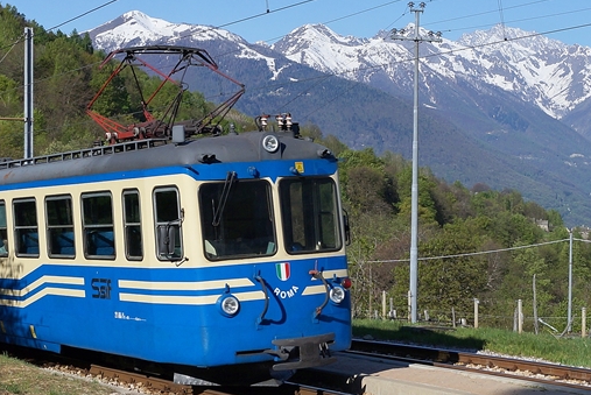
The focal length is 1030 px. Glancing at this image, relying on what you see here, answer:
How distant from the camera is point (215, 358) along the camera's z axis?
12.8 metres

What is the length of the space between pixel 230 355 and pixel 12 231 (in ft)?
17.1

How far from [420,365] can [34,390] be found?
6493 mm

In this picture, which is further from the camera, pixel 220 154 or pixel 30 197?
pixel 30 197

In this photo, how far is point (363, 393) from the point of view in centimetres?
1500

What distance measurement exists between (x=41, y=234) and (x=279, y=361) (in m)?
4.44

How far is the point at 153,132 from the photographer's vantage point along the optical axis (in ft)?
49.7

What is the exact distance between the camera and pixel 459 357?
18475 millimetres

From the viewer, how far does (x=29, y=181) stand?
15.7m

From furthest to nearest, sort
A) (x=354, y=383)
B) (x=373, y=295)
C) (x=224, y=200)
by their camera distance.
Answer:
(x=373, y=295)
(x=354, y=383)
(x=224, y=200)

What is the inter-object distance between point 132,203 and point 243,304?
206cm

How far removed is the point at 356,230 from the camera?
77.5 m

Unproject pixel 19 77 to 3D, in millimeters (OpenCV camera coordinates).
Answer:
(-20433, -8881, 75461)

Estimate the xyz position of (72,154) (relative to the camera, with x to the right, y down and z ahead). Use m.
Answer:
(-3.34, -0.65, 15.36)

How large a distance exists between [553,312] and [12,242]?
6510 cm

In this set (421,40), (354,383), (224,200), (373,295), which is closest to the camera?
(224,200)

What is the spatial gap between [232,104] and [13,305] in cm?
482

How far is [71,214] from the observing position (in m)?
14.7

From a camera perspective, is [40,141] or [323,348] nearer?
[323,348]

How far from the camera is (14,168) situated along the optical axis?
54.1ft

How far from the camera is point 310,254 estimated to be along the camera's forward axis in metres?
13.4

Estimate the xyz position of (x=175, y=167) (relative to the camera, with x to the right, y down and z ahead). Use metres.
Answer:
(-1.50, -0.38, 12.84)
